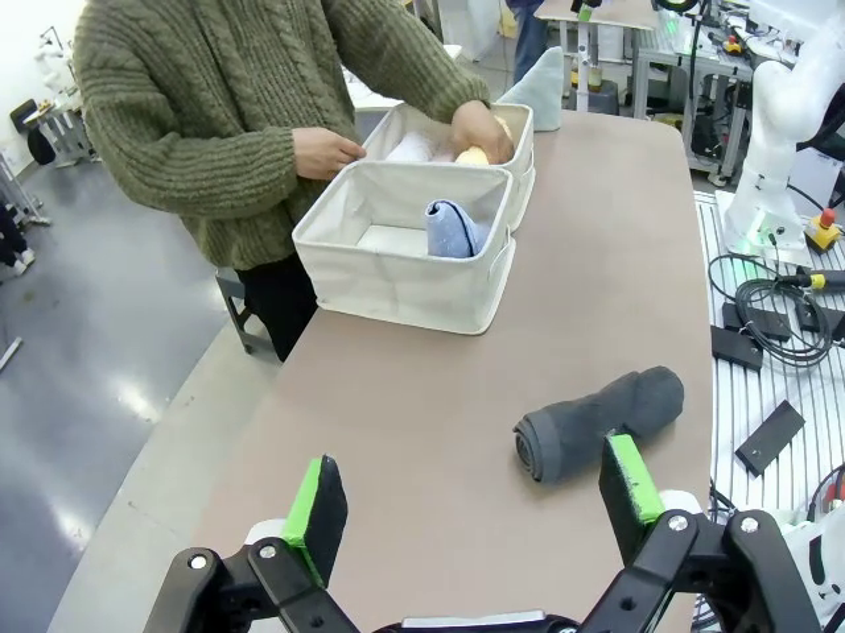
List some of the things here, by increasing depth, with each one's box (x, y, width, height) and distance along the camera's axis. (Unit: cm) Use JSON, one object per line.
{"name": "dark gray rolled towel", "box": [514, 367, 170, 117], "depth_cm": 46.6}
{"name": "blue rolled cloth", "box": [426, 200, 64, 58], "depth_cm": 58.5}
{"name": "black rectangular plate", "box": [735, 401, 70, 76], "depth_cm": 60.1}
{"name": "black rectangular plate", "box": [710, 326, 53, 46], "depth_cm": 72.6}
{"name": "black rectangular plate", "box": [796, 305, 49, 33], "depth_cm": 73.2}
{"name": "black rectangular plate", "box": [722, 302, 70, 41], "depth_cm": 74.1}
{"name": "white fabric storage bin", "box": [293, 162, 222, 173], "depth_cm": 82.5}
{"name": "white fabric storage bin", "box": [364, 103, 172, 128], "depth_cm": 91.5}
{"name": "light blue cloth", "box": [498, 46, 70, 86], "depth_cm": 94.4}

